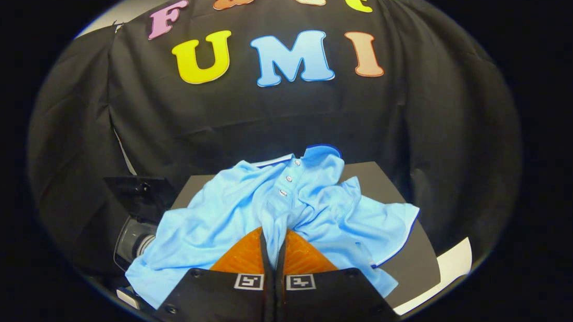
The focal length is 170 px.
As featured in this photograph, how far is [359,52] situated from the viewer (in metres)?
0.576

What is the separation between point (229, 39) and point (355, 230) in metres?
0.912

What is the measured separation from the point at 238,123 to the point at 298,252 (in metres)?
0.772

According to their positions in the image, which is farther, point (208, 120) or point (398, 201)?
point (208, 120)

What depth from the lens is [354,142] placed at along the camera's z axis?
2.738 ft

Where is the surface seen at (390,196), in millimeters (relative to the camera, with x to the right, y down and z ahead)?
(164, 63, 228)

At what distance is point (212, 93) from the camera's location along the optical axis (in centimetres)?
69.9

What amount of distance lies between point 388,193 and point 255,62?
2.516 ft

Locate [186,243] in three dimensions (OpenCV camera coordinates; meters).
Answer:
(-0.114, 0.110, 0.150)

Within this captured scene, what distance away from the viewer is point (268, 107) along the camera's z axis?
0.749 m

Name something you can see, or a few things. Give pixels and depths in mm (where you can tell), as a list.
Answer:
- dark tabletop (381, 178): 267 mm
- dark raised lid (140, 193): 339 mm
- white sheet (452, 264)
- light blue polo shirt (231, 206)
- washing machine (134, 240)

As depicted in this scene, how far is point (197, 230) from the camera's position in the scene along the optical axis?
168 mm

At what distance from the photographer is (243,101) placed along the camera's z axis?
0.734 metres

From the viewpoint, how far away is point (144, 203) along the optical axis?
37.5cm

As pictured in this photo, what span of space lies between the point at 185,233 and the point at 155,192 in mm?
284

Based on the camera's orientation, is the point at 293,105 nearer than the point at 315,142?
Yes

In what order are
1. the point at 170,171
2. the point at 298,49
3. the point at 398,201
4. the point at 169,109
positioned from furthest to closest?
the point at 170,171, the point at 169,109, the point at 298,49, the point at 398,201

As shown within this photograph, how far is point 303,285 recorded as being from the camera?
60mm
